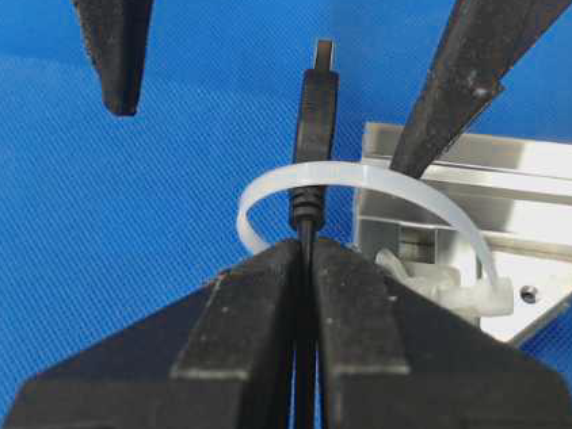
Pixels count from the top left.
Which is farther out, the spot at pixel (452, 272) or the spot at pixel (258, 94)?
the spot at pixel (258, 94)

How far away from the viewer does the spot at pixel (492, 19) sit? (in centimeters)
12.4 cm

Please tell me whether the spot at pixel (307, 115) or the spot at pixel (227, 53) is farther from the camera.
the spot at pixel (227, 53)

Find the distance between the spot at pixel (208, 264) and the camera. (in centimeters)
22.8 cm

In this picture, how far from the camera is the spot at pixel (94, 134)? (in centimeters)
24.8 cm

